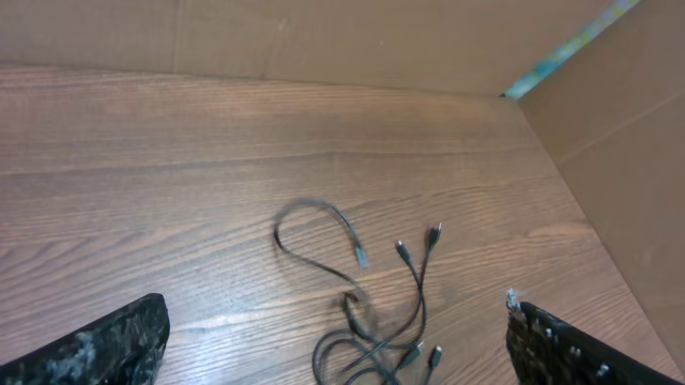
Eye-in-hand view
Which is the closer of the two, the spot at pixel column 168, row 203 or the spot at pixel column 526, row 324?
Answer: the spot at pixel column 526, row 324
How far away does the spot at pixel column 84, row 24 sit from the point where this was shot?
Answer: 43.7 cm
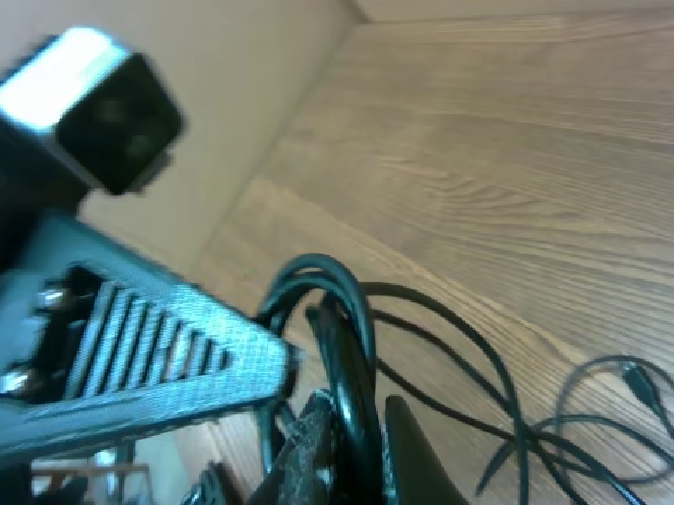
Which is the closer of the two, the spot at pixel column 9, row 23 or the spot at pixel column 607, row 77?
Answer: the spot at pixel column 607, row 77
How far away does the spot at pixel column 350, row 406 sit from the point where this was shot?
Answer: 8.7 cm
